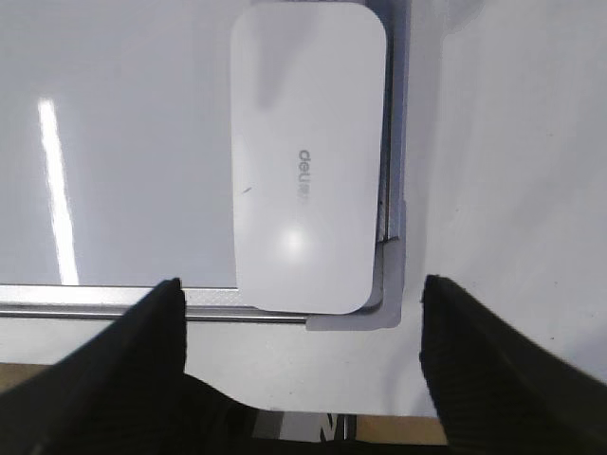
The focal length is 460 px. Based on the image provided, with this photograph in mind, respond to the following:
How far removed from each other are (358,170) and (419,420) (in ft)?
0.55

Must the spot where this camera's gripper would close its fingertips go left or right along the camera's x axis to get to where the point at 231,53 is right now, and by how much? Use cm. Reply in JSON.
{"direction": "left", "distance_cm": 2.8}

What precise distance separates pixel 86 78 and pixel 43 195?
0.07 metres

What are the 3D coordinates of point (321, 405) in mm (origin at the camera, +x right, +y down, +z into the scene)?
(10, 114, 273)

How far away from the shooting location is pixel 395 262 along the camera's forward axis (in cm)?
22.7

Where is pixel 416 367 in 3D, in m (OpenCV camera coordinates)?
(0.062, 0.088, 0.262)

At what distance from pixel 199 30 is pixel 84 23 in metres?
0.05

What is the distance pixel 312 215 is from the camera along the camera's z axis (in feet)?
0.65

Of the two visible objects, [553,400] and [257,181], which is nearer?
[553,400]

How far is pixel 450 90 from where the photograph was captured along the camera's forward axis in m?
0.22

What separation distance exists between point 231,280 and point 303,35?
0.415 feet

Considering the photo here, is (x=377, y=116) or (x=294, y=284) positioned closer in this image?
(x=377, y=116)

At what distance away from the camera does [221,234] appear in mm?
237

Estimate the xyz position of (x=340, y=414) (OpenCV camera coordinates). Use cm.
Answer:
(2.1, 12.1, 27.7)

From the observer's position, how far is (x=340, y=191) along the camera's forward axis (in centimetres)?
19.4

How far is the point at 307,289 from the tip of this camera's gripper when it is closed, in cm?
9.1

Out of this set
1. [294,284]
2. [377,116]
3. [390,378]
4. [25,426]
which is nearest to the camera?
[25,426]

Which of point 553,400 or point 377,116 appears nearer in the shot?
point 553,400

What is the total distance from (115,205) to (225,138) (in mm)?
67

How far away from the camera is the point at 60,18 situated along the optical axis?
0.703ft

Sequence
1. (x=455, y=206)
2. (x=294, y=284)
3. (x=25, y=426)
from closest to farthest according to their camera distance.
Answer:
(x=25, y=426), (x=294, y=284), (x=455, y=206)

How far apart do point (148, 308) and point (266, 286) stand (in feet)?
0.38

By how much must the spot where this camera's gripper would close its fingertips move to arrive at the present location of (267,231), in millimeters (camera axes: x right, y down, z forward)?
(-15, -16, 81)

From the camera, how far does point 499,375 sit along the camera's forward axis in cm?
7.8

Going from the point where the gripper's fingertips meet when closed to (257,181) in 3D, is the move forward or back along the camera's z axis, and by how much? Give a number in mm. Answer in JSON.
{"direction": "forward", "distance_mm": 74}

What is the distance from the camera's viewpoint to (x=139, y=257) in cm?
24.3

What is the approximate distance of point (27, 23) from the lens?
8.50 inches
